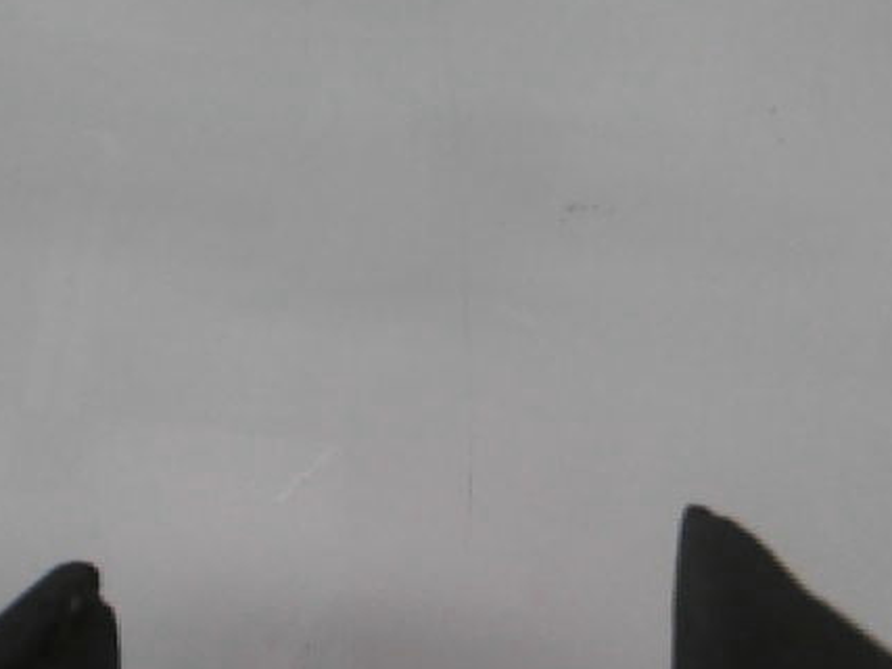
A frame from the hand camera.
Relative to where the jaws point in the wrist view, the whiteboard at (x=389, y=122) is 3.0 cm up.
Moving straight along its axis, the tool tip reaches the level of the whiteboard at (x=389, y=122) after 18.5 cm.
